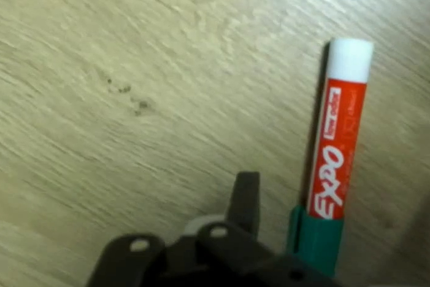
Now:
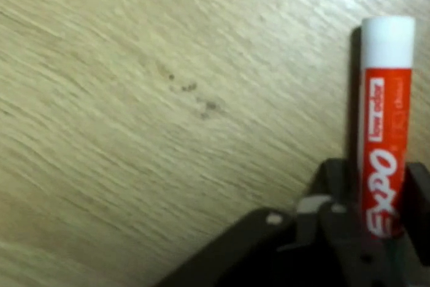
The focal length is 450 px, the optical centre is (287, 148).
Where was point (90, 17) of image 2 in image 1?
[40, 31]
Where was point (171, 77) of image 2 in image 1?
[109, 81]
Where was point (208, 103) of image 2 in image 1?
[140, 102]
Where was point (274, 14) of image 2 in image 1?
[193, 29]
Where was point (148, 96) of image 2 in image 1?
[91, 97]
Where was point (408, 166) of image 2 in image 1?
moved
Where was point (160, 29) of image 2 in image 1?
[98, 41]
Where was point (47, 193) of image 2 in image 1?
[10, 176]
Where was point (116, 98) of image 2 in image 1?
[64, 98]
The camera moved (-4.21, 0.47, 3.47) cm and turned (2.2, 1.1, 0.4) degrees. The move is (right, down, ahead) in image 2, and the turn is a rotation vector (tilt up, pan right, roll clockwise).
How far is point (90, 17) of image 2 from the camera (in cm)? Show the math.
Match in image 1: (40, 31)
Lens distortion: small
Corrected for the turn = (40, 31) rotated by (-2.2, -1.1, -0.4) degrees = (30, 50)
Parallax in x = 30 - 90 = -60 px
Pixels from centre = 30 - 287 = -257 px
Depth = (focal length · move right - pixels from centre · move ahead) / parallax = (450 · (-4.21) - (-257) · 3.47) / (-60) = (-1894.5 - (-891.79)) / (-60) = -1002.71 / (-60) = 16.7 cm
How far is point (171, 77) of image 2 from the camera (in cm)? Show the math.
Match in image 1: (109, 81)
Lens distortion: small
Corrected for the turn = (109, 81) rotated by (-2.2, -1.1, -0.4) degrees = (99, 99)
Parallax in x = 99 - 171 = -72 px
Pixels from centre = 99 - 287 = -188 px
Depth = (focal length · move right - pixels from centre · move ahead) / parallax = (450 · (-4.21) - (-188) · 3.47) / (-72) = (-1894.5 - (-652.36)) / (-72) = -1242.14 / (-72) = 17.3 cm
